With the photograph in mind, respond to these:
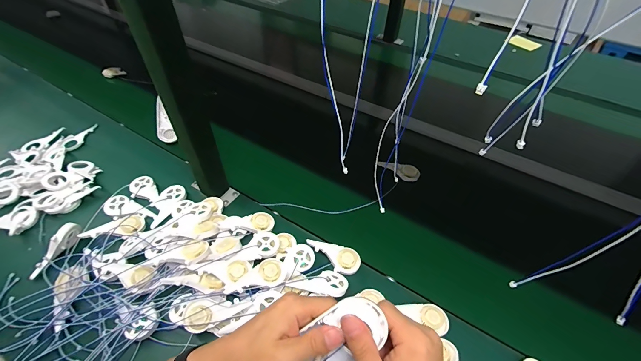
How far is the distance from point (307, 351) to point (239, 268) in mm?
232

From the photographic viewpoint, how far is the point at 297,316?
26.8 centimetres

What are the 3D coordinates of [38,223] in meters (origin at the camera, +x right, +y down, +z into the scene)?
(-0.502, 0.077, 0.518)

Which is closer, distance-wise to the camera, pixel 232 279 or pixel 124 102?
pixel 232 279

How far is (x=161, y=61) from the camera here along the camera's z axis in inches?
15.22

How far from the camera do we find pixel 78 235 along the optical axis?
18.95 inches

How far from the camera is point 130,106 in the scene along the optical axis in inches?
35.59

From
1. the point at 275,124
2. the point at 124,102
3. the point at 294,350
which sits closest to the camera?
the point at 294,350

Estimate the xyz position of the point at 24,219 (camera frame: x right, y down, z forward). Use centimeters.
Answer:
(-52.3, 6.8, 51.3)

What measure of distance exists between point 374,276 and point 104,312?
1.329ft

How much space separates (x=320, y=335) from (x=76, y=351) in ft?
1.20

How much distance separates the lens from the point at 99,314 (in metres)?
0.41

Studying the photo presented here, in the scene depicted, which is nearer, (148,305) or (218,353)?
(218,353)

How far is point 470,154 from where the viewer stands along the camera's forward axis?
2.684 ft

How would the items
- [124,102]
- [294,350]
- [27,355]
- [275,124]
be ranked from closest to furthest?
[294,350] < [27,355] < [275,124] < [124,102]

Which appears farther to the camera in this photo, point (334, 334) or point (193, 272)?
point (193, 272)

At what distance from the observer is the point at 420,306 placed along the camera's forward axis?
436mm

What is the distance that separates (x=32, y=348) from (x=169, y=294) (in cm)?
17.5

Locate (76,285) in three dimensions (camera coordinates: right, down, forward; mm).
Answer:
(-362, 156, 431)

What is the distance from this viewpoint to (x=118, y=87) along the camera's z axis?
89.0 centimetres

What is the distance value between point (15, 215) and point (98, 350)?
1.057 feet

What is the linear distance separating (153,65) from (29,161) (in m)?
0.46

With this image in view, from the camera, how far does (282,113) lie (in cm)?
71.8
